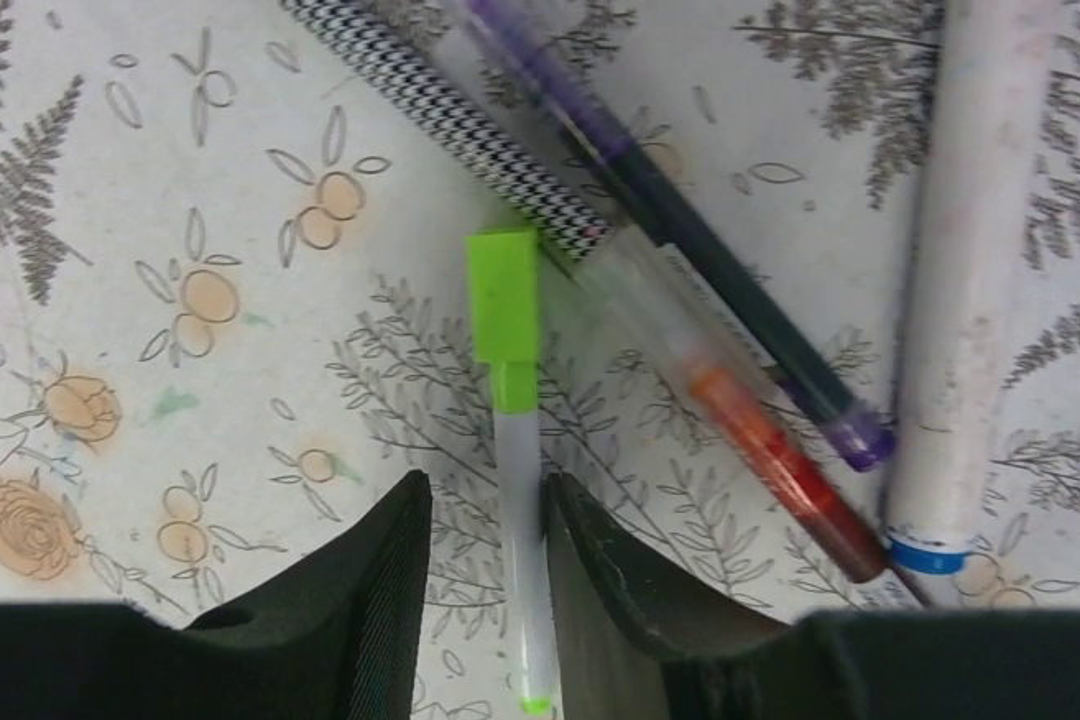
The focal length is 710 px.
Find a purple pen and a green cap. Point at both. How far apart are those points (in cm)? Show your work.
Purple pen: pixel (599, 138), depth ≈ 12.5 cm
Green cap: pixel (502, 250), depth ≈ 12.9 cm
Gap across the image ≈ 2.6 cm
Depth gap = 12.9 - 12.5 = 0.4 cm
Distance = √(gap across the image² + depth gap²) = √(2.6² + 0.4²) = 2.6 cm
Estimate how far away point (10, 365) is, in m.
0.16
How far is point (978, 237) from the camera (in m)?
0.12
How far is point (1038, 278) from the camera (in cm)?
12.7
